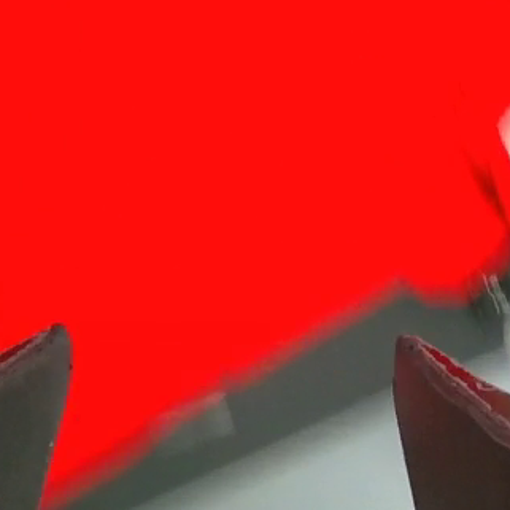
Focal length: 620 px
### Estimate the left/right move needed to align the gripper with the red cloth seen at (153, 118). Roughly is fine. Answer in a sentence.
With respect to the gripper tips, the lateral displacement of the red cloth seen at (153, 118) is 6cm to the left.

### tcp to the red cloth seen at (153, 118) along the approach axis, how far
Roughly is fine. Answer in a sentence.
Looking down the gripper's axis, the fingertips are behind the red cloth seen at (153, 118) by 22cm.

